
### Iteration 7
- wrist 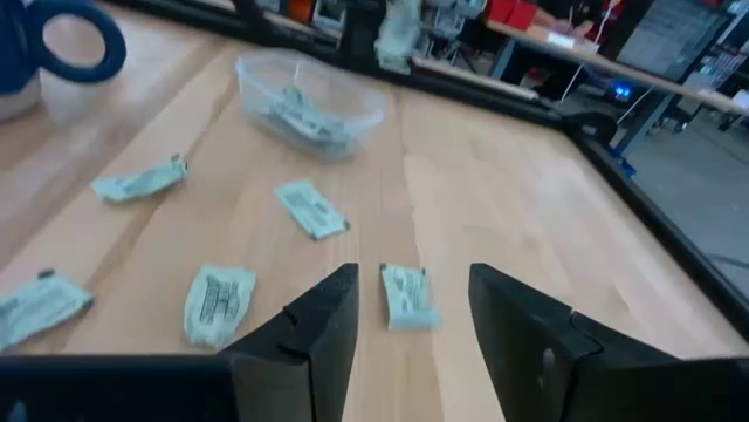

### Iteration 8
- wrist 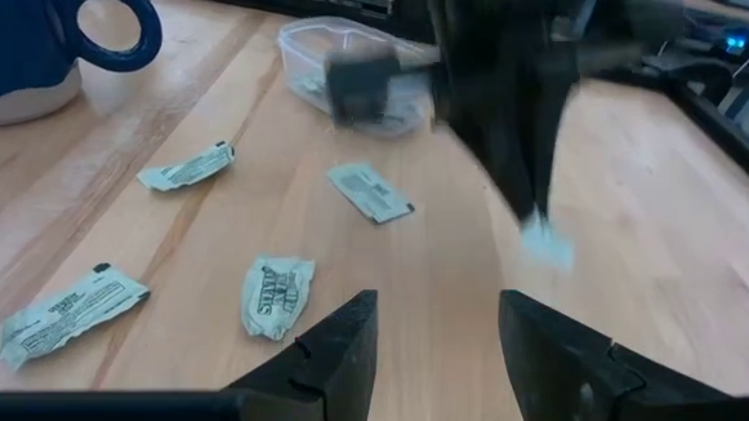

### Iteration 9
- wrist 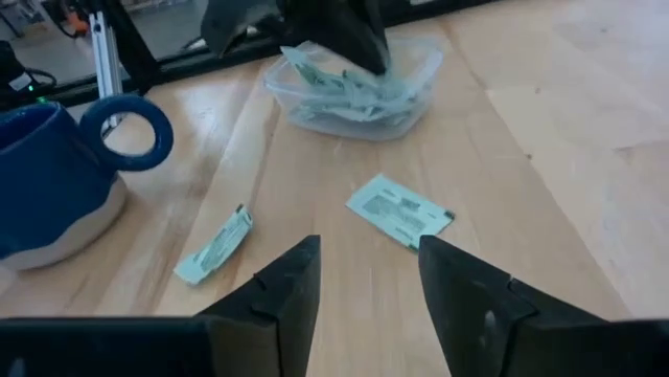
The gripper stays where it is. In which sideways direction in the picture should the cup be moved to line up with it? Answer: right
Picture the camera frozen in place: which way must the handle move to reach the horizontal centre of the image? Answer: right
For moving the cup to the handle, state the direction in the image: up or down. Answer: up
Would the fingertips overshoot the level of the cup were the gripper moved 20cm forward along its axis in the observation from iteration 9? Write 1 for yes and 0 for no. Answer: 1
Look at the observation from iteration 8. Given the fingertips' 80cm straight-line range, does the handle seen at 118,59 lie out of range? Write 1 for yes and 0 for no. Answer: 0
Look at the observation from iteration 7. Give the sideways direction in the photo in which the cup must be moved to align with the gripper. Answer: right
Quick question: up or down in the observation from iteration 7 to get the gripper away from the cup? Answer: down
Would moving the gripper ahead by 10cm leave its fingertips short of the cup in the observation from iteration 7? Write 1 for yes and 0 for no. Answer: 1
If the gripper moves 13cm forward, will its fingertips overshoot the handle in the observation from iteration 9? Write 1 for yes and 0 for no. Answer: 0
